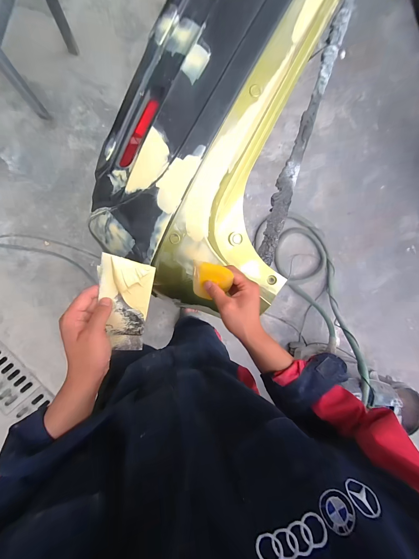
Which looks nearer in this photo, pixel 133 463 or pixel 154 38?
pixel 133 463

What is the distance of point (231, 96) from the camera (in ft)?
1.68

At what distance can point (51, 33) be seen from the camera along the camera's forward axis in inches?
53.57

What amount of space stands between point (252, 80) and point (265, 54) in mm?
57

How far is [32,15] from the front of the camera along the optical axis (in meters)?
1.32

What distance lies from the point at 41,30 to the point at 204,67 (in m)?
1.58

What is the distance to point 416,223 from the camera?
6.125 feet

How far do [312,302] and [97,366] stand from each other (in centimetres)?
161.6

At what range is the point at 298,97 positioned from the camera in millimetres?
1468

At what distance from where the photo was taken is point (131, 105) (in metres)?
0.55

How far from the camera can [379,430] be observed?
340 mm

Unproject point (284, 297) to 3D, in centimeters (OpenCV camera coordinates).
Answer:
(51.4, 12.3, 163.2)

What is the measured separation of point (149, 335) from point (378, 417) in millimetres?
1293

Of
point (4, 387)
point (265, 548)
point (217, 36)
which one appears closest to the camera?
point (265, 548)

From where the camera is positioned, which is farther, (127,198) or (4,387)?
(4,387)

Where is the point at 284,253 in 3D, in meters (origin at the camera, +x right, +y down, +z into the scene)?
(0.501, -0.172, 1.585)

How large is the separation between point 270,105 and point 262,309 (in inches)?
20.09

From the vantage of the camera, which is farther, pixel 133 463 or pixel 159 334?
pixel 159 334

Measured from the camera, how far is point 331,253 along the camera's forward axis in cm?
168.7

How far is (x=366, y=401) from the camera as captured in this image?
1150 millimetres

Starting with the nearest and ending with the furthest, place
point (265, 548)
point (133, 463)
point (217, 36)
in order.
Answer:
point (265, 548), point (133, 463), point (217, 36)

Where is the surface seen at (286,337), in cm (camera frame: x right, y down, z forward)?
(53.0, 40.1, 164.3)

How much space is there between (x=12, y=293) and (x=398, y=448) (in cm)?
177.8
